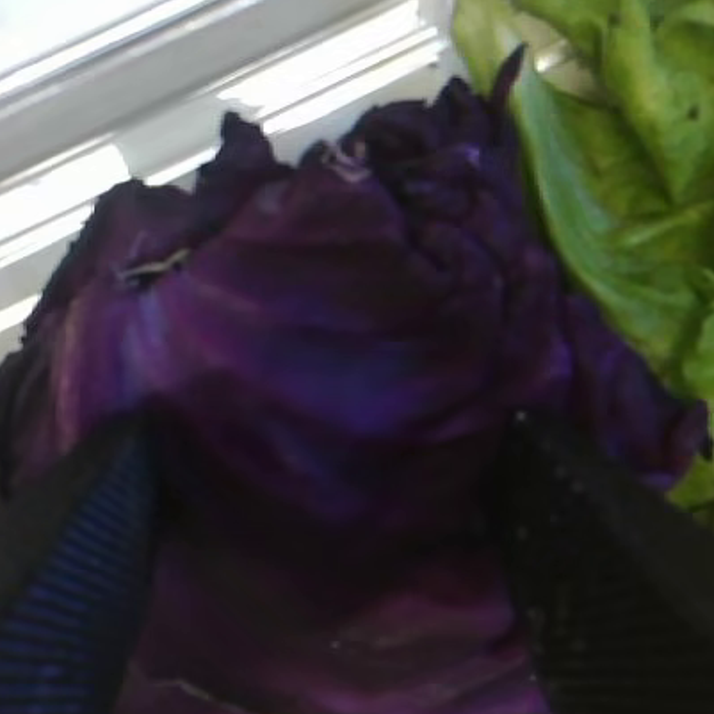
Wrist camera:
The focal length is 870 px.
Operator: Vertically, in the gripper's view, how far is the purple cabbage at (332, 323) from the jaws' center line?
Robot: 0.024 metres up
